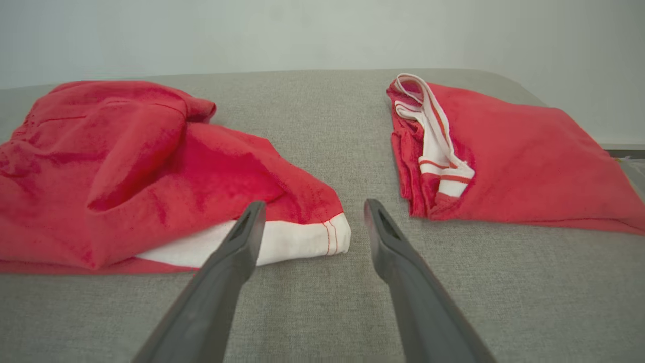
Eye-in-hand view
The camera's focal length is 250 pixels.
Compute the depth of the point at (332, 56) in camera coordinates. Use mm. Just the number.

540

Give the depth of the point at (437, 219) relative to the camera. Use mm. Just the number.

167

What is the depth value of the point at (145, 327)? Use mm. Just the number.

146

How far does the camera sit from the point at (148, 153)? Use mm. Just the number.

163

